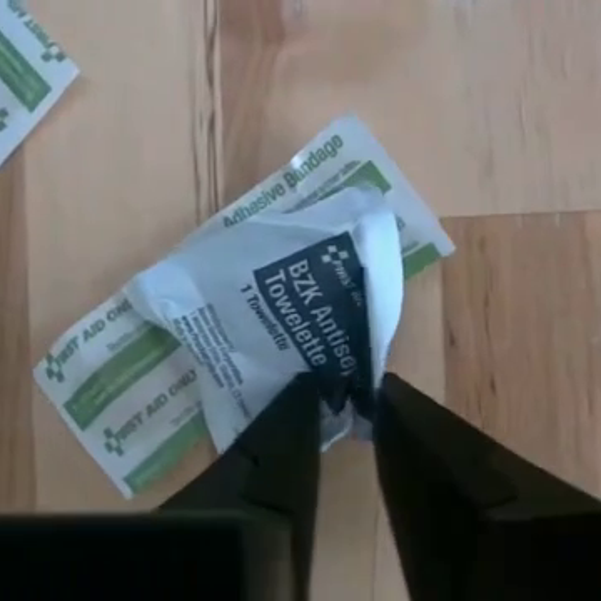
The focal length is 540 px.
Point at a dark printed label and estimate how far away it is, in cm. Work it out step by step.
Location: (311, 284)
Edge pixels: (302, 249), (336, 379)
Size in the image = sqrt((336 - 302)**2 + (379 - 249)**2) = 134 px
Physical size ~ 2.1 cm
Distance = focal length * physical size / size in the image = 540 * 2.1 / 134 = 8.5 cm
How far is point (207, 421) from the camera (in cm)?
8.8
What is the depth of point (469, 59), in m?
0.087
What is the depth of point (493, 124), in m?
0.087
